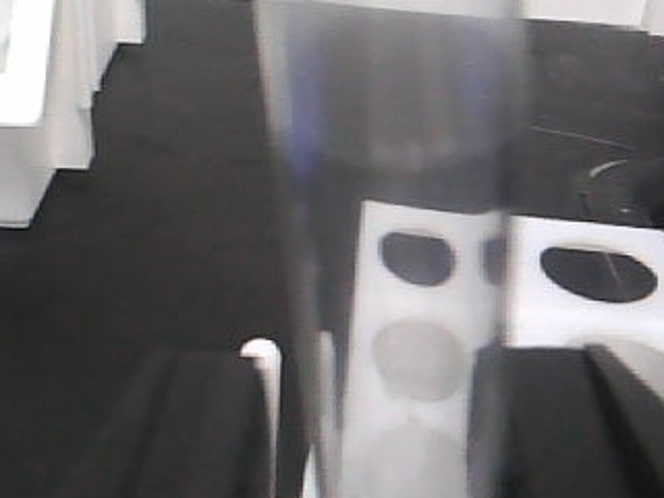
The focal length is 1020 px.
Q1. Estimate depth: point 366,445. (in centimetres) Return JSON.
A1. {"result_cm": 11.8}

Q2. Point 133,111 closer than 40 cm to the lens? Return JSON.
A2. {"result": false}

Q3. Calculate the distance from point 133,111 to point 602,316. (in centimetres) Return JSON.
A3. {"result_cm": 32.2}

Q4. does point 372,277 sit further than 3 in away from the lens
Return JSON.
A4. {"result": true}

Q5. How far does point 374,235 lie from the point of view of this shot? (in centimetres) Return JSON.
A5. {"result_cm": 10.0}

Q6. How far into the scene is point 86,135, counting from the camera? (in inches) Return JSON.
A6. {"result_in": 16.2}

